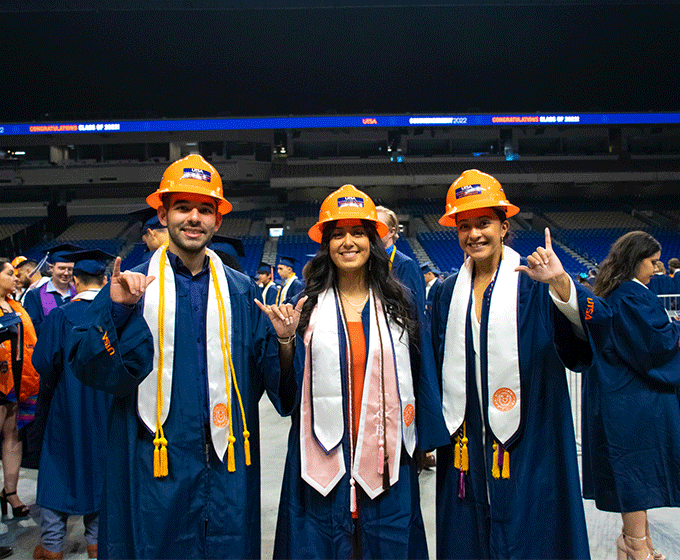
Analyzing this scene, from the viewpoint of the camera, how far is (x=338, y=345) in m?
2.17

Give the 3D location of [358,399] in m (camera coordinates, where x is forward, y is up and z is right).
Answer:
(2.15, -0.49, 0.08)

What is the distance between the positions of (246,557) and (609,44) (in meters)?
26.2

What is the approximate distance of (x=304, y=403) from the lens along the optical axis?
217 cm

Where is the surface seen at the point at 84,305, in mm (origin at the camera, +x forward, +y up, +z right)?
(3092, -150, -1500)

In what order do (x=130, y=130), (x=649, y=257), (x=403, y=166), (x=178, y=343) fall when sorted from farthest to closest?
(x=403, y=166), (x=130, y=130), (x=649, y=257), (x=178, y=343)

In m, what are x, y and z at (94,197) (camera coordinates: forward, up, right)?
(24.39, 3.82, -11.37)

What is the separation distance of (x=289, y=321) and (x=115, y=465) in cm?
84

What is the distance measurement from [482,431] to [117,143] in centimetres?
2491

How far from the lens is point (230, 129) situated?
2069 cm

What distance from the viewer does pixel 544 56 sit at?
75.0 feet

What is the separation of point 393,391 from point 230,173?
22.7 metres

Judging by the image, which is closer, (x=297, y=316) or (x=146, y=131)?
(x=297, y=316)

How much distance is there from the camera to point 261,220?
23125mm

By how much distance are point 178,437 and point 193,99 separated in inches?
936

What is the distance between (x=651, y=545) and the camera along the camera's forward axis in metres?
2.95

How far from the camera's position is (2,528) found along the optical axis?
371cm

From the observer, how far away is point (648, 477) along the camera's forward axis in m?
2.82

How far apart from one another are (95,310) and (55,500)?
6.40ft

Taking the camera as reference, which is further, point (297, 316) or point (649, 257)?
point (649, 257)

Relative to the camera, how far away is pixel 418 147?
24844 millimetres

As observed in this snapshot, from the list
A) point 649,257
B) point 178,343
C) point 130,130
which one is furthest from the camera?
point 130,130

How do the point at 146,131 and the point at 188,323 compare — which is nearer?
the point at 188,323
